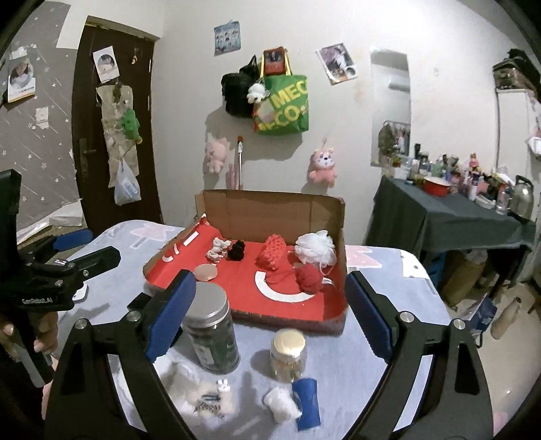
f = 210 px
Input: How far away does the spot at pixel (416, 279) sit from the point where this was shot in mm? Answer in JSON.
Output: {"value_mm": 366}
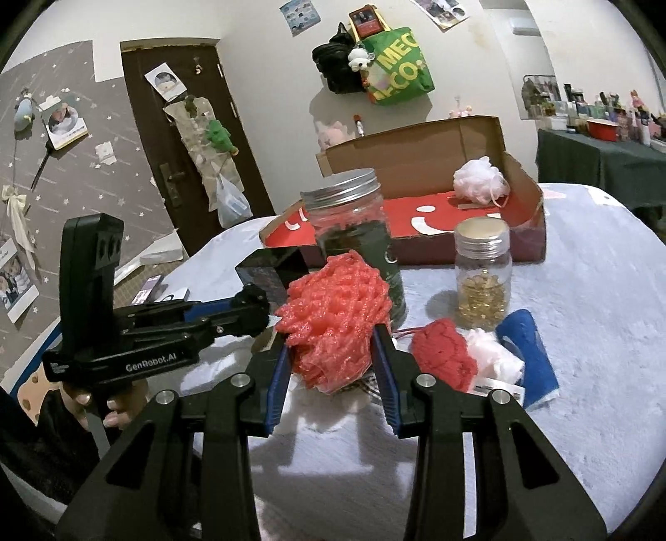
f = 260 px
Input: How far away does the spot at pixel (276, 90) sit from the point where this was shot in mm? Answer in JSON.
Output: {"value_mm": 1365}
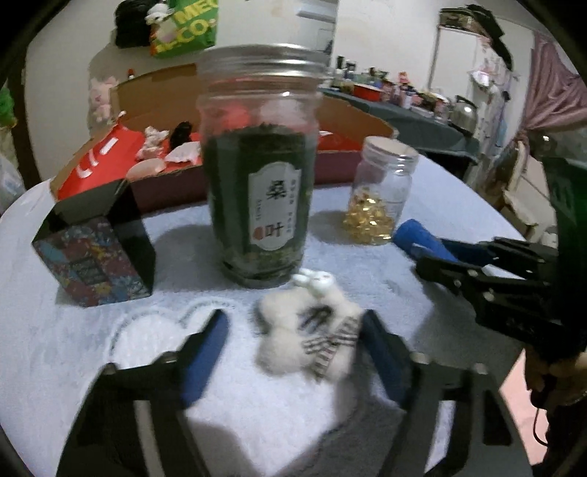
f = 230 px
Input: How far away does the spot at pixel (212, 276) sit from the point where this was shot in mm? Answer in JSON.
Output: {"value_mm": 137}
